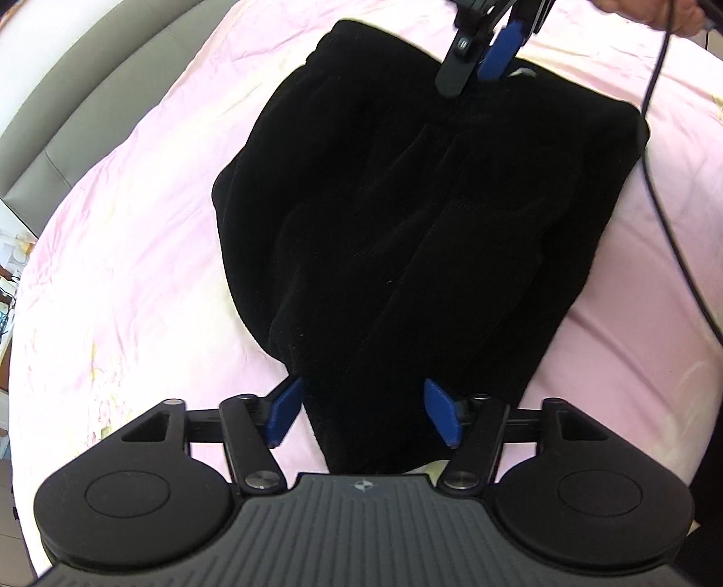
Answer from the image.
In this image, the depth of the pink bed sheet at (126, 252) is roughly seventeen inches.
The vector from point (530, 135) to the pink bed sheet at (126, 252) has a length of twenty-one inches.
The range from the camera to point (530, 135) is seven inches.
From the viewpoint of this photo, point (113, 120) is thirty-five inches away.
The image puts point (258, 501) at a depth of two inches.
Point (267, 301) has a depth from the camera of nine inches.
The depth of point (596, 191) is eight inches.
The distance between the lens and point (124, 489) is two inches.
